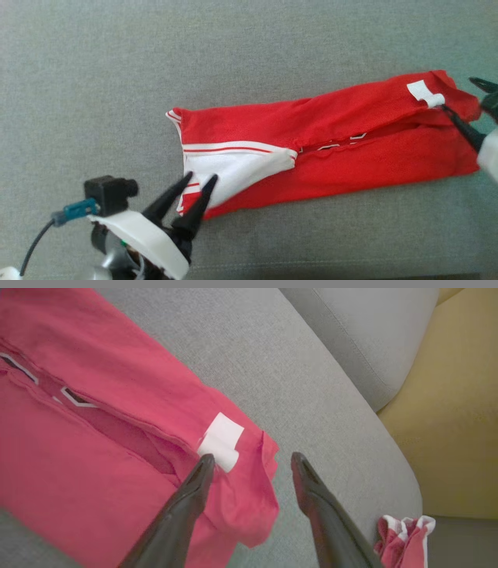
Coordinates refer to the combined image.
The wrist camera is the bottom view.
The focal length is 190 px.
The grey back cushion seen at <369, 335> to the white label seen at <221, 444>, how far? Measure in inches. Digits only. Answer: 19.1
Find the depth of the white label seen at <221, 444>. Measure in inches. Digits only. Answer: 5.8
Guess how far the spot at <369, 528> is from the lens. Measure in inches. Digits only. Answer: 9.5
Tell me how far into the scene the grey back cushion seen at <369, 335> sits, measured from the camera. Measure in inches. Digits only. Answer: 17.0
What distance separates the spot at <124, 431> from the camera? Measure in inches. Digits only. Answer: 5.5
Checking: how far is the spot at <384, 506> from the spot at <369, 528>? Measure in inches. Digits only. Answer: 2.0
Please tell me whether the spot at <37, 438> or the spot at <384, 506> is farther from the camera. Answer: spot at <384, 506>
